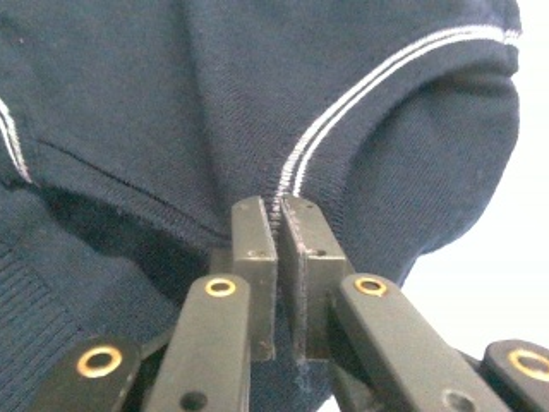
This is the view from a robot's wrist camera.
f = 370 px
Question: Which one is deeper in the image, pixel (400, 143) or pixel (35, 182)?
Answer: pixel (400, 143)

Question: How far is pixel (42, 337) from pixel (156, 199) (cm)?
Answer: 5.7 centimetres

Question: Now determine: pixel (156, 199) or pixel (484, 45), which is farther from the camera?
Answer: pixel (484, 45)

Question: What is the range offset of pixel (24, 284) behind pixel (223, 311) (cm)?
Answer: 5.6 centimetres

